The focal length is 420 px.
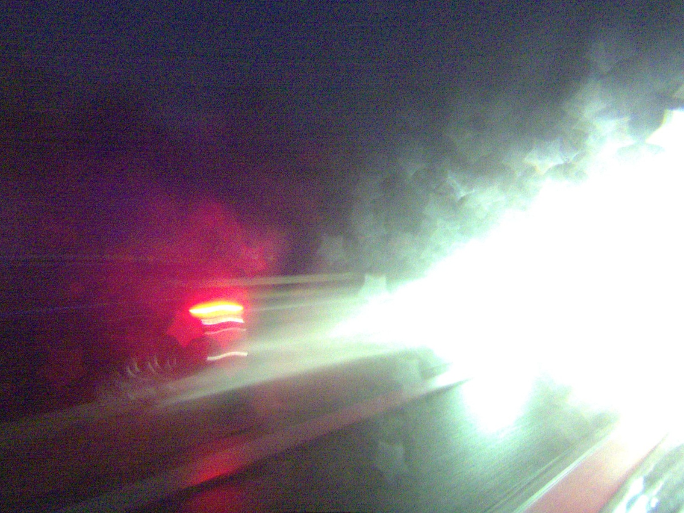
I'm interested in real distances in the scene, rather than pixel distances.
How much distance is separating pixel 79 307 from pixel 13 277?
0.54 m

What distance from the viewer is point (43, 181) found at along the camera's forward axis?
16.2 m

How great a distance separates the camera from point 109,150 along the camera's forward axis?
1993cm

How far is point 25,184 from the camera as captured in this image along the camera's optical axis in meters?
16.6

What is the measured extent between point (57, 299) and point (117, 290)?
55 centimetres

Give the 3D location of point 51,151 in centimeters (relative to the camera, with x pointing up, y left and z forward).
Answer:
(401, 1155, 1639)

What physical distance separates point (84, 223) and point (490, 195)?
34360 millimetres

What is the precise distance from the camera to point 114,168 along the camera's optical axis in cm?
1919

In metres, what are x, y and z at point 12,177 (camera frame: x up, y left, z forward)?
(2.70, 11.76, 14.68)

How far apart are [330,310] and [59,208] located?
1462cm

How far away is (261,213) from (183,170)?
719 centimetres

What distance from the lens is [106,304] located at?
145 inches

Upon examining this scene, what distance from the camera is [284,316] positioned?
32.9 feet

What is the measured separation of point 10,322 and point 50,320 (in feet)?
0.89

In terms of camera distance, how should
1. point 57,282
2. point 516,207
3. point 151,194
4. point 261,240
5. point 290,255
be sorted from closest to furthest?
point 57,282 → point 151,194 → point 290,255 → point 261,240 → point 516,207

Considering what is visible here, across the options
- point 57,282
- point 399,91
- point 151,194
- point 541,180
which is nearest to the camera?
point 399,91

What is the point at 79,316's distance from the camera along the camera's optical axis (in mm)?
3515

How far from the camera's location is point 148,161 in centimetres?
1950

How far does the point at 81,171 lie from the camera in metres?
19.9

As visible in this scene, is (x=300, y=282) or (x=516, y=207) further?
(x=516, y=207)

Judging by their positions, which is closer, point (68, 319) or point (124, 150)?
point (68, 319)

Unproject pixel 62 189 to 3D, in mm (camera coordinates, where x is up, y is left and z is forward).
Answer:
(2533, 10921, 16173)

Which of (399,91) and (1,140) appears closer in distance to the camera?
(399,91)
